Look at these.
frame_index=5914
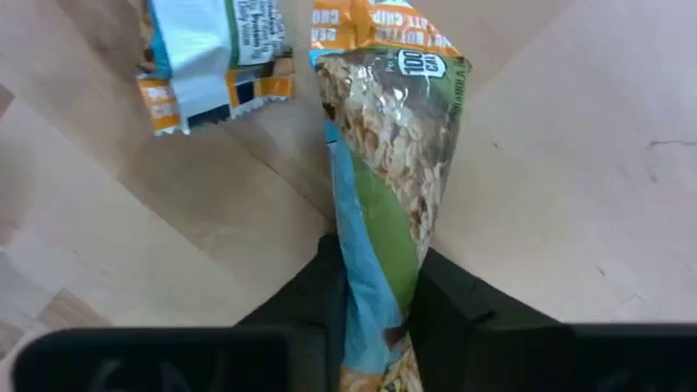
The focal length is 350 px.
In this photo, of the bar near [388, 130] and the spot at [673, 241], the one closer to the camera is the bar near [388, 130].
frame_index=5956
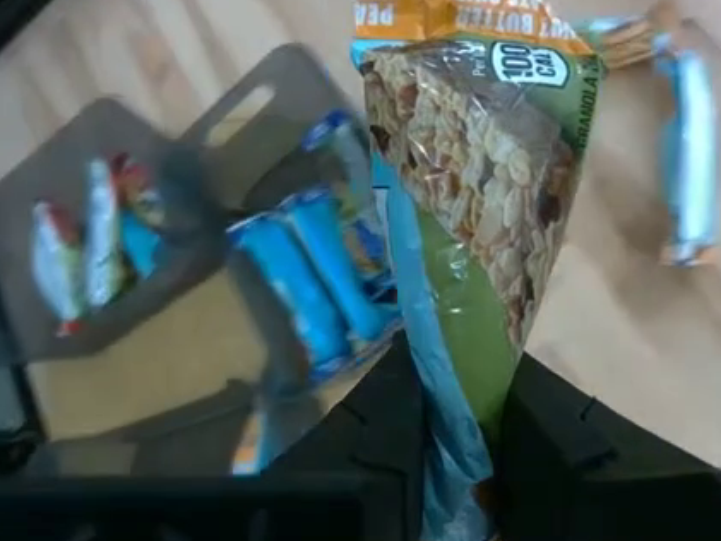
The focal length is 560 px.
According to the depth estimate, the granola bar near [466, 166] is 7.6 cm from the camera.
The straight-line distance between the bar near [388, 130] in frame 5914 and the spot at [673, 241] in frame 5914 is 9.3 cm.
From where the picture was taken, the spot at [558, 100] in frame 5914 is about 9.3 cm away.
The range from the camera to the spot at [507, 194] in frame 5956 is 7.7 cm.
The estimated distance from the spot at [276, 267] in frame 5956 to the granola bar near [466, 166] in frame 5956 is 32.6 cm.
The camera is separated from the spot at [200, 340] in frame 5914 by 3.4 cm.
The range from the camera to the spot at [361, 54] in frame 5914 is 7.8 cm.
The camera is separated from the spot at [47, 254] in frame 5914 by 11.4 cm.
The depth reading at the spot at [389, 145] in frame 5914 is 7.5 cm.
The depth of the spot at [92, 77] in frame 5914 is 9.8 cm.
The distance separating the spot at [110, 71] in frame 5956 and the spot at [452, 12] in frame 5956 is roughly 55.5 cm.
